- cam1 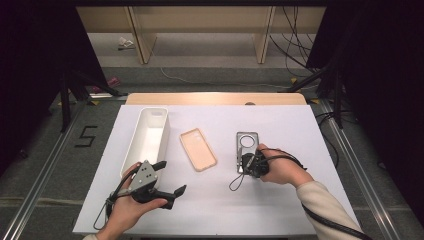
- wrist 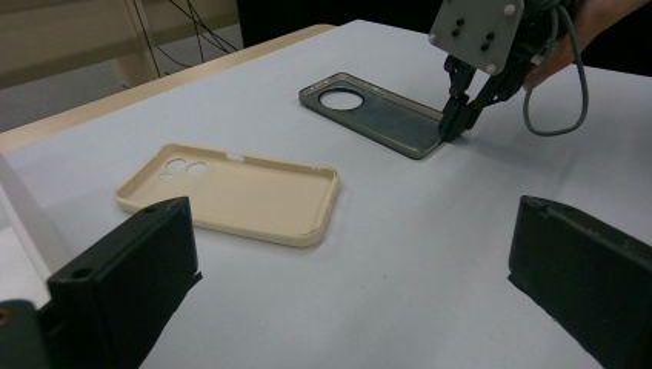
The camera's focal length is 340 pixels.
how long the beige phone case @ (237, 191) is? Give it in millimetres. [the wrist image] The estimate for the length of the beige phone case @ (237, 191) is 171mm.
